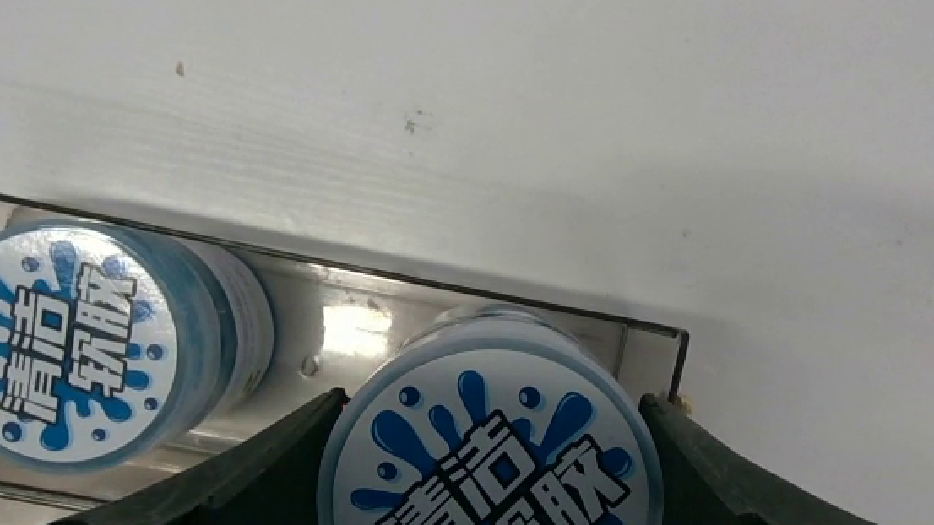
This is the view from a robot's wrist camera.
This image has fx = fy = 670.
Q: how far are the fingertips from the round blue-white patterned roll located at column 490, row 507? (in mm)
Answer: 32 millimetres
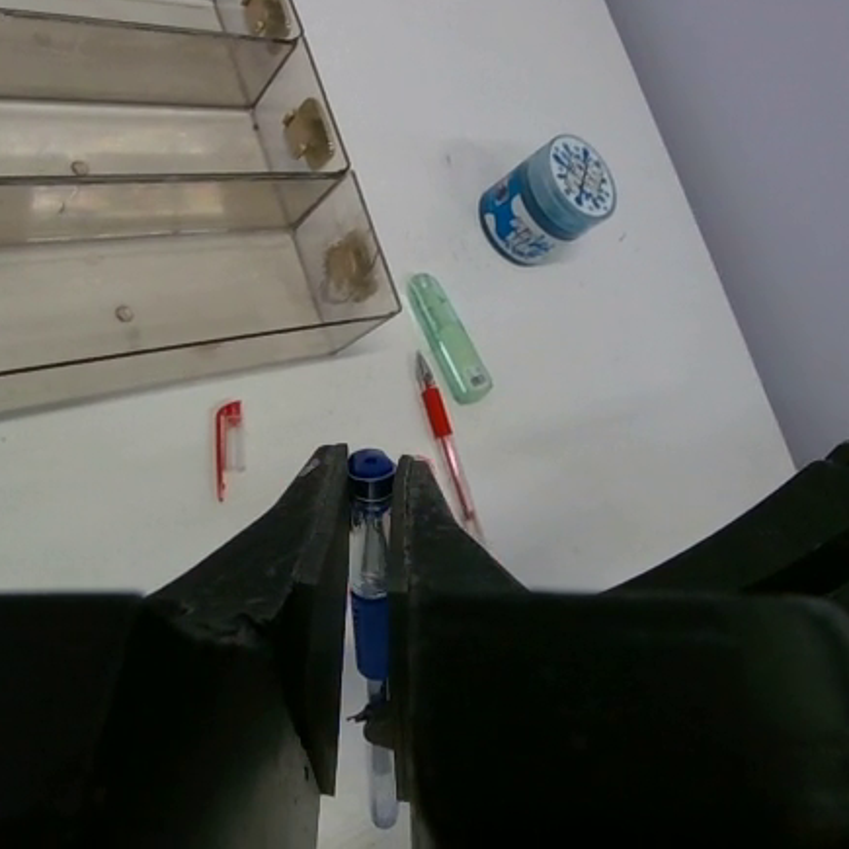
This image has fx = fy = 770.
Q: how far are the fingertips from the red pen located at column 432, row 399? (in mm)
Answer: 304 millimetres
